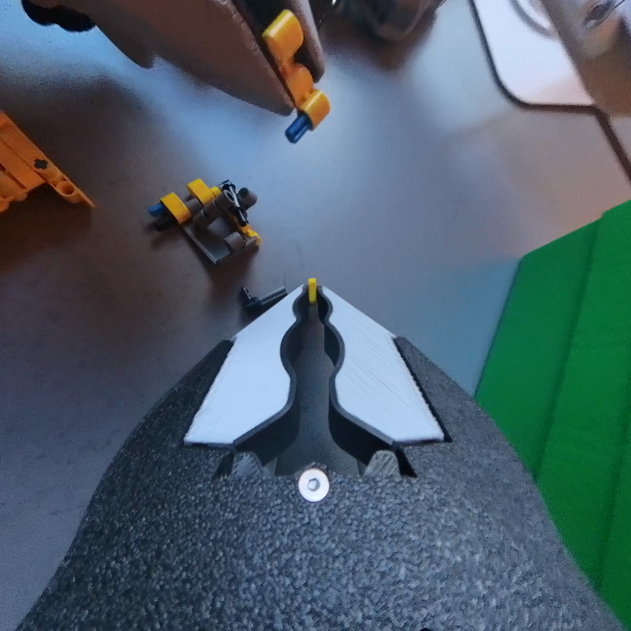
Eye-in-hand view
1. I want to know how far the grey bench at pixel 392,218 is from the camera. Roughly is fine. Say it as you would aloud.
One hundred eighty-one millimetres.
2. Determine whether the spot at pixel 22,371 or the spot at pixel 540,284 is closer to the camera.
The spot at pixel 22,371.
3. Need the closer of the spot at pixel 598,121 and the spot at pixel 2,21 to the camera.
The spot at pixel 2,21.
4. Of the spot at pixel 227,220 and the spot at pixel 615,138, which one is farther from the camera?
The spot at pixel 615,138.
